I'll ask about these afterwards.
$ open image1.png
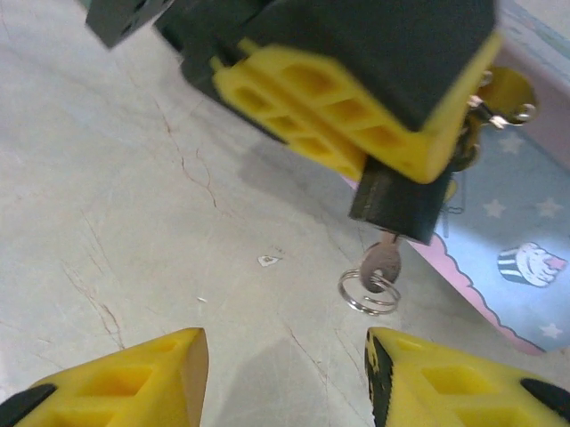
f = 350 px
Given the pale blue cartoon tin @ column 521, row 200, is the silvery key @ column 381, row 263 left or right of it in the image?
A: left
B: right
A: left
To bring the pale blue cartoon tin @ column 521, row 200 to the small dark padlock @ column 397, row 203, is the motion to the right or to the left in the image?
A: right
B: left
B: left
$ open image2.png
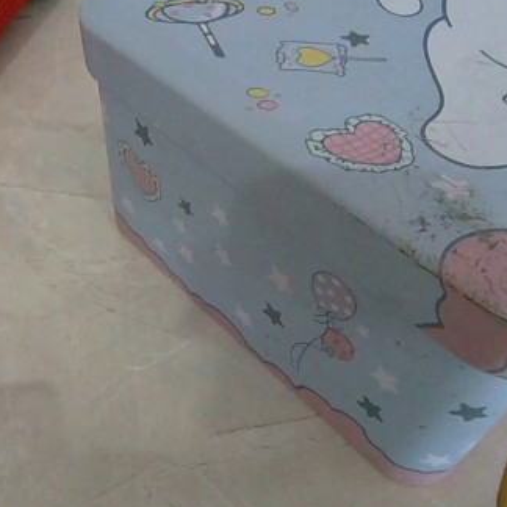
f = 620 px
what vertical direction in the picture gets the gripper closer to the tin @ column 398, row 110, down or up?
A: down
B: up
B: up
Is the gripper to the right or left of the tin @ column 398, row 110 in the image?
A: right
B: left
B: left
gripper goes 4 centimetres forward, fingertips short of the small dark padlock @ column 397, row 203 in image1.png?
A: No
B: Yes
A: No
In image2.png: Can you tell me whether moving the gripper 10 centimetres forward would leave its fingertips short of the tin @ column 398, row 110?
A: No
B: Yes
A: No
